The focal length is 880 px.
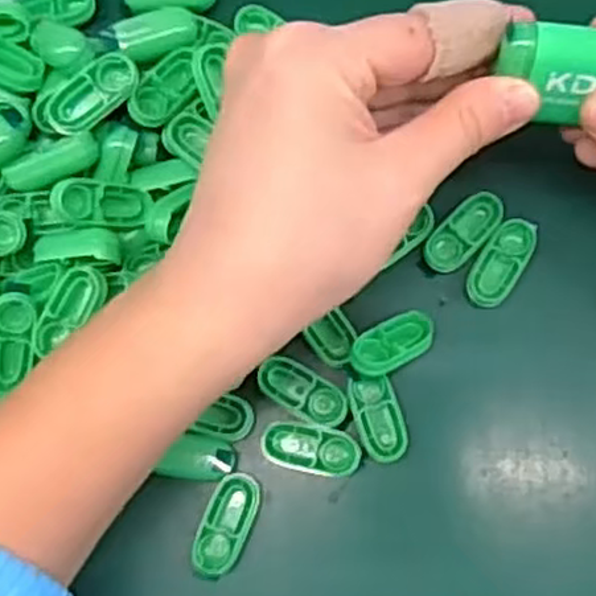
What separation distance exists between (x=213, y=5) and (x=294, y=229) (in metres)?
0.143

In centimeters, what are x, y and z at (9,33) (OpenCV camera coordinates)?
(-10.1, -9.4, 32.3)

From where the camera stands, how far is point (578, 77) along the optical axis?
25.4 centimetres

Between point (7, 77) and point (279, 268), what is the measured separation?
0.148 m

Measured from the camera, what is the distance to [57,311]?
0.301 metres

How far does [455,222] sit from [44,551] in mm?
174

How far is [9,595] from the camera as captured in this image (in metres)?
0.241

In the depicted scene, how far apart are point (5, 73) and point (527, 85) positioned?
0.185 meters

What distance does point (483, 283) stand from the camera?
313 mm

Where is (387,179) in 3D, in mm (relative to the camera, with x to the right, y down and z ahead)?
(25, -32, 239)

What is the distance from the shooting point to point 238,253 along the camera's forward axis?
0.770 feet

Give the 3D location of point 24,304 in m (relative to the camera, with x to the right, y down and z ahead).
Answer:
(-0.091, 0.002, 0.302)

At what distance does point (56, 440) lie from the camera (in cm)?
23.7

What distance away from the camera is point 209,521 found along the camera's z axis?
30.1 centimetres

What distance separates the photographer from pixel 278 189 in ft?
0.764

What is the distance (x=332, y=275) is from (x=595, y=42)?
102mm

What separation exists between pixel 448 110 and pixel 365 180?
0.118 ft

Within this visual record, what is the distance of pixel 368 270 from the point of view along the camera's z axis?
0.245m
